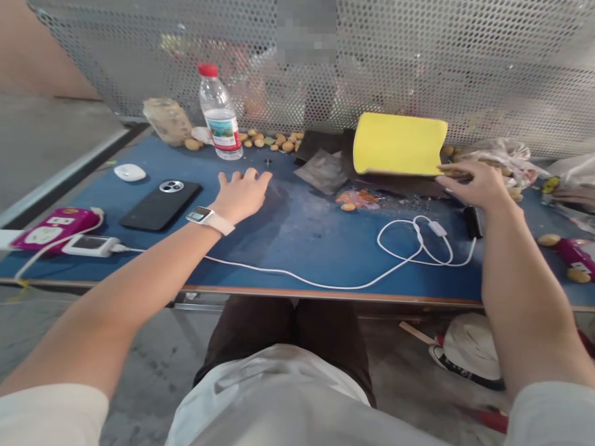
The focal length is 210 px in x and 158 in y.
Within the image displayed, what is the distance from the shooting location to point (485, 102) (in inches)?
20.10

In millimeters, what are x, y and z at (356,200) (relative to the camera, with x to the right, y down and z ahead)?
(130, -65, 457)

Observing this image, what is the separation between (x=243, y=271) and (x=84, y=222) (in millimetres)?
286

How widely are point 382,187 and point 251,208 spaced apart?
0.320 meters

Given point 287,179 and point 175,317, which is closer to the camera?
point 287,179

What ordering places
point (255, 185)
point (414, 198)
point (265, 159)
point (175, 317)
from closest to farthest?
point (255, 185) < point (414, 198) < point (265, 159) < point (175, 317)

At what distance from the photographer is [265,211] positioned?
1.349 feet

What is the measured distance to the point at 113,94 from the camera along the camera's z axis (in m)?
0.545

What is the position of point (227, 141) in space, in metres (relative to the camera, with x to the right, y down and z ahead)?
(-0.157, -0.243, 0.474)

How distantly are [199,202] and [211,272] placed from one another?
20.0cm

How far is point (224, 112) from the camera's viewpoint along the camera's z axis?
435 mm

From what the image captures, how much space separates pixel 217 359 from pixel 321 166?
61.6cm

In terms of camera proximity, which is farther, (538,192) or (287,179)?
(538,192)

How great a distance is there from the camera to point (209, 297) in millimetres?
1069

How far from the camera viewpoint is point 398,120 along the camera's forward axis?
1.613ft

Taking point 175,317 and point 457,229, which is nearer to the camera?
point 457,229

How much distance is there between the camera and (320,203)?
442 millimetres

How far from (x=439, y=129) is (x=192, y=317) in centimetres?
133.6

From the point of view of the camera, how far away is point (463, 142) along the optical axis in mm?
611

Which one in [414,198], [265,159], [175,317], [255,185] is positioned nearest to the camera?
[255,185]

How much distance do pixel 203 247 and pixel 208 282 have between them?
0.072m

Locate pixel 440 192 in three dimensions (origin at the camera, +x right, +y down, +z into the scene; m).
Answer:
(0.327, -0.094, 0.471)

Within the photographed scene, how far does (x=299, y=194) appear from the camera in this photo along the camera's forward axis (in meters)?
0.452
